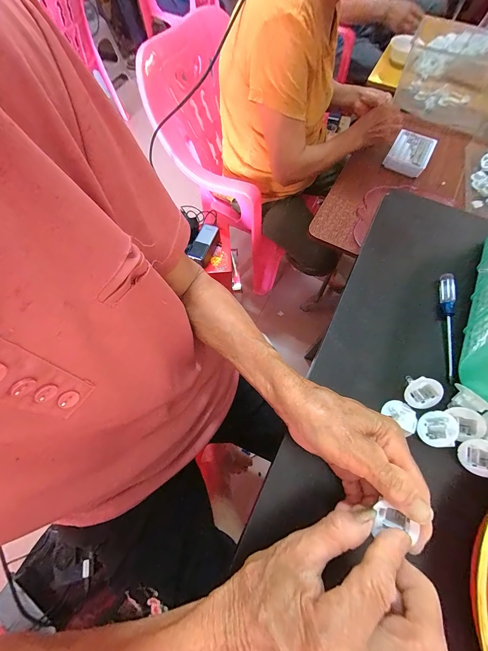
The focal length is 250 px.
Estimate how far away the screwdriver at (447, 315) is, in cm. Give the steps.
Opposite edges: (448, 273), (448, 382)
Real size across the line of sight ≈ 11.7 cm
Size in pixels = 382 - 273 = 109 px
Distance from the camera = focal length * real size / size in pixels = 250 * 11.7 / 109 = 26.8 cm
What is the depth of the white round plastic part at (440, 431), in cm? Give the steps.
Opposite edges: (416, 429), (459, 429)
Real size across the line of sight ≈ 3.9 cm
Size in pixels = 459 - 416 = 43 px
Distance from the camera = focal length * real size / size in pixels = 250 * 3.9 / 43 = 22.7 cm
